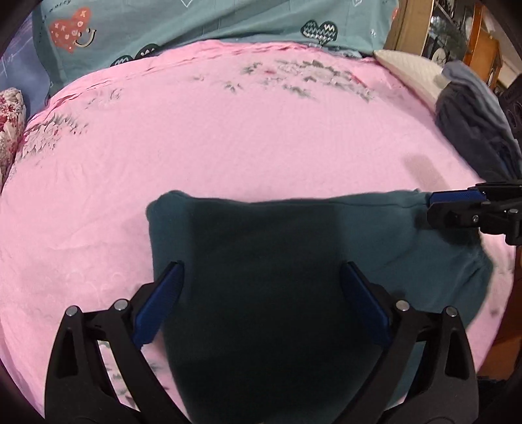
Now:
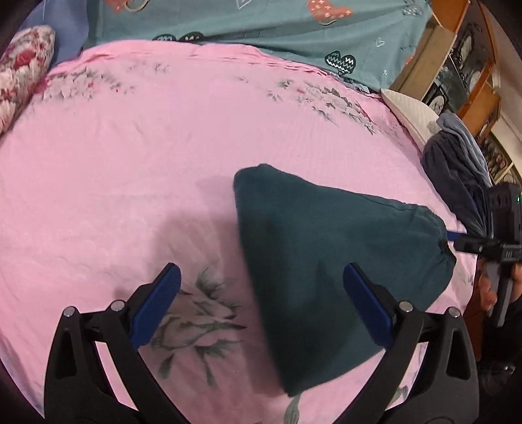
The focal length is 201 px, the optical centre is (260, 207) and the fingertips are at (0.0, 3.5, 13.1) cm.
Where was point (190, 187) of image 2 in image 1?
[117, 231]
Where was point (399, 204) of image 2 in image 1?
[405, 197]
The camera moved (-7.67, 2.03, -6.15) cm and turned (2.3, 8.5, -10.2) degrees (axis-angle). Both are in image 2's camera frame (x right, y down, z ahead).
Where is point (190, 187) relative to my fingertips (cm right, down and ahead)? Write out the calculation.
Match in image 1: (117, 231)
Lens distortion: too large to triangulate
Depth by eye ≈ 17.9 cm
Right of the camera ≈ -6.5 cm
Down from the camera ≈ -1.8 cm
Offset = (right, down, depth) - fingertips = (-6.5, -1.8, 17.9) - (0.0, 3.5, 13.1) = (-6.5, -5.3, 4.8) cm
Would closing now pinch that exact spot? no
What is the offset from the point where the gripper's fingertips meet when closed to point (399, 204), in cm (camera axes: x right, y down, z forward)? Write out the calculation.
Match in image 1: (405, 197)
Lens distortion: too large to triangulate
Depth by eye ≈ 20.7 cm
Right of the camera ≈ 17.2 cm
Down from the camera ≈ -0.3 cm
Offset = (right, down, depth) - fingertips = (17.2, -0.3, 20.7) - (0.0, 3.5, 13.1) = (17.2, -3.8, 7.6) cm
Would closing now pinch that exact spot? no
